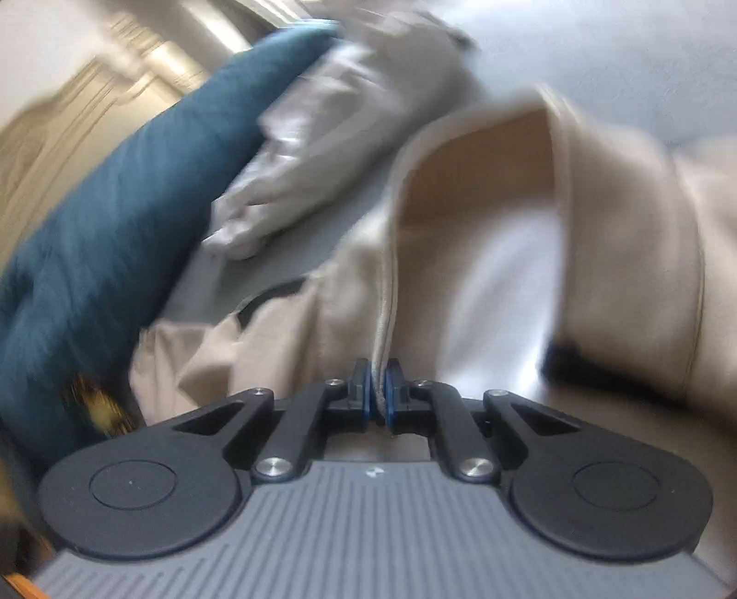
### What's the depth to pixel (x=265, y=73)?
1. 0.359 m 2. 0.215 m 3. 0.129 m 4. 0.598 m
4. 0.598 m

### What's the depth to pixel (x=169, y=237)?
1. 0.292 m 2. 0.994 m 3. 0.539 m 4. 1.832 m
3. 0.539 m

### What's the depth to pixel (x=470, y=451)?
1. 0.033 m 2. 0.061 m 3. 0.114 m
2. 0.061 m

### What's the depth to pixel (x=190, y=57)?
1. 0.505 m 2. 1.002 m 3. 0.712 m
2. 1.002 m

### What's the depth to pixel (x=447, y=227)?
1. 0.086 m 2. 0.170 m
2. 0.170 m

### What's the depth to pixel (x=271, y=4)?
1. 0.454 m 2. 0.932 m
2. 0.932 m

